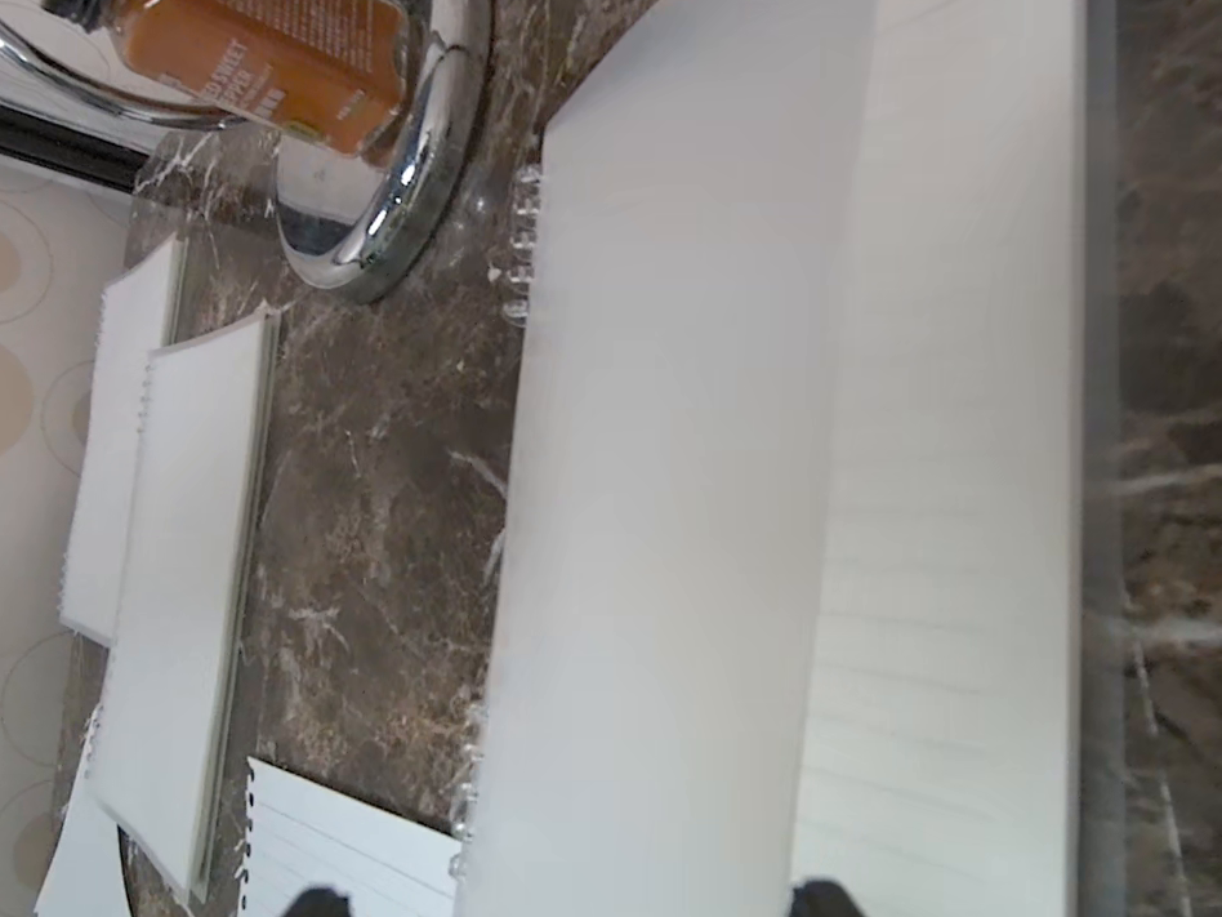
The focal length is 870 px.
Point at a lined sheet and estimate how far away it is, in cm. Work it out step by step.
Location: (940, 470)
Edge pixels: (828, 518), (1082, 521)
Size in pixels = sqrt((1082 - 828)^2 + (521 - 518)^2) = 254 px
Real size ≈ 4.4 cm
Distance = focal length * real size / size in pixels = 870 * 4.4 / 254 = 15.1 cm
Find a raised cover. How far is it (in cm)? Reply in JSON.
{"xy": [673, 534], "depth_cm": 20.1}
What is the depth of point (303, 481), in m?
0.38
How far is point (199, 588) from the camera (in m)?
0.45
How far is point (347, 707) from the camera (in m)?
0.32
